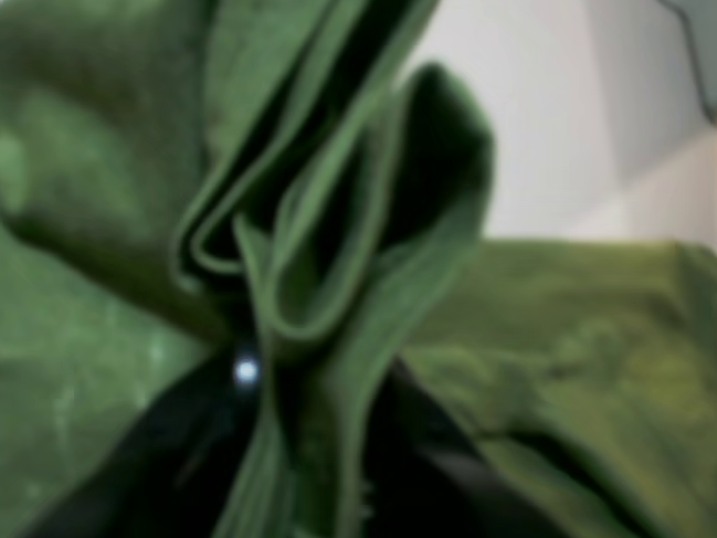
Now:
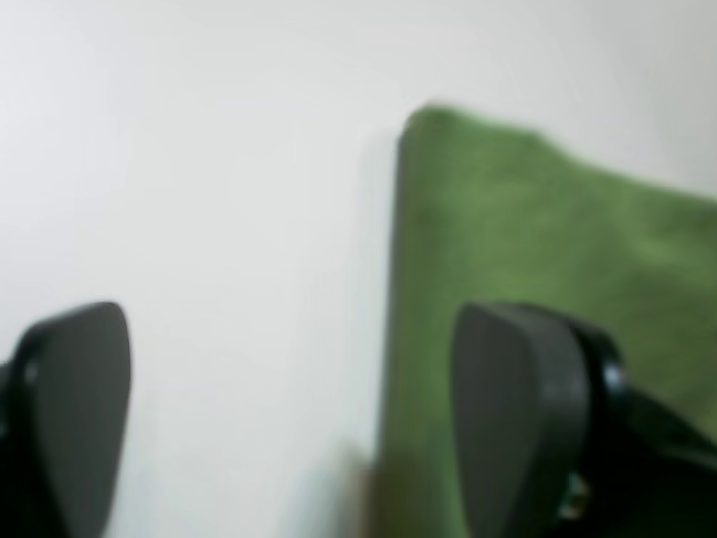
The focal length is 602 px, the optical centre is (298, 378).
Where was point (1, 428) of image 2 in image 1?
on the gripper
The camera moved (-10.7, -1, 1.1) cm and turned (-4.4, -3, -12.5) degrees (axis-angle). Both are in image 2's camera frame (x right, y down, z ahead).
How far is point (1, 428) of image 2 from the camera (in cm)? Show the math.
Match in image 1: it moves with the camera, so can't triangulate
Estimated depth ≈ 7.4 cm
